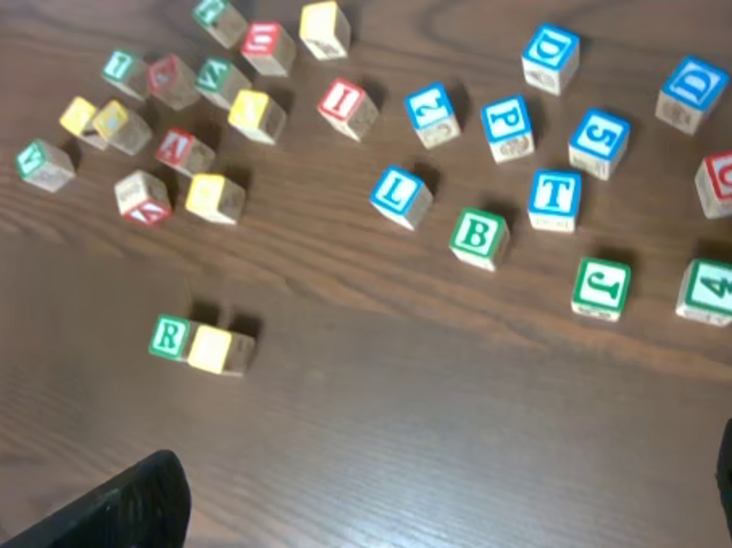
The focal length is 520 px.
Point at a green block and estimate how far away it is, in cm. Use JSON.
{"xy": [173, 332], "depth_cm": 39.2}
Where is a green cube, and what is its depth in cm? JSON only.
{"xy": [715, 287], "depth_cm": 30.0}
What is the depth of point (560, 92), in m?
0.382
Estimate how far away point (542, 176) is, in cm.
34.2
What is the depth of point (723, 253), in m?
0.332
